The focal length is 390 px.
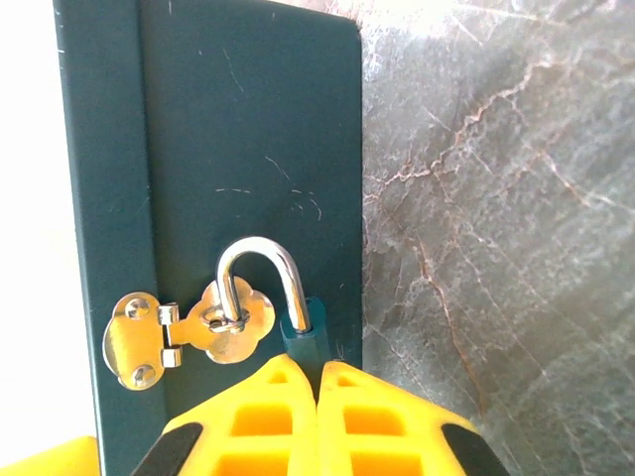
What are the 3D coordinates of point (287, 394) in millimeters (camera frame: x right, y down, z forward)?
(-7, 30, 74)

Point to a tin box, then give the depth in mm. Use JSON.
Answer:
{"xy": [248, 119], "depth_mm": 95}

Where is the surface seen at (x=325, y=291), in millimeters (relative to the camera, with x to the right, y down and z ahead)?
(1, 16, 113)

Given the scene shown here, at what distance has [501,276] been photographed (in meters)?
0.078

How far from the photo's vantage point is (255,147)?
0.318 ft

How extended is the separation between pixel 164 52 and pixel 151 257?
0.148 ft

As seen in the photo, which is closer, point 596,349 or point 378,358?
point 596,349

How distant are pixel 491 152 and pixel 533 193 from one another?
0.012 meters

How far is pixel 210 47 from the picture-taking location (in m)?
0.089

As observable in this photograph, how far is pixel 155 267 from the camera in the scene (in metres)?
0.088

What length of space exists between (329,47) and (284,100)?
0.071 feet

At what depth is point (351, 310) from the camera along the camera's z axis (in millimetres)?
119

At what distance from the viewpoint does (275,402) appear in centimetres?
7.2

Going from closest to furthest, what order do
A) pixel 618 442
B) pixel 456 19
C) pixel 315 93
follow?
1. pixel 618 442
2. pixel 456 19
3. pixel 315 93

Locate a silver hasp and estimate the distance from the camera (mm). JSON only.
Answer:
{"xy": [223, 319], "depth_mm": 97}

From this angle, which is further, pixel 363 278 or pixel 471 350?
pixel 363 278

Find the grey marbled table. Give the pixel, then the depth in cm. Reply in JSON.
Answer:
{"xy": [496, 198], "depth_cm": 7.8}

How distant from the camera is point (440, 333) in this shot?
0.094 m

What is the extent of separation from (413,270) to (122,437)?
0.265 ft

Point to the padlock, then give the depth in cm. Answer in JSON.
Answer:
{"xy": [300, 339], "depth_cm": 8.9}

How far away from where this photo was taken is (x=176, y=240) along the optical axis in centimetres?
8.9
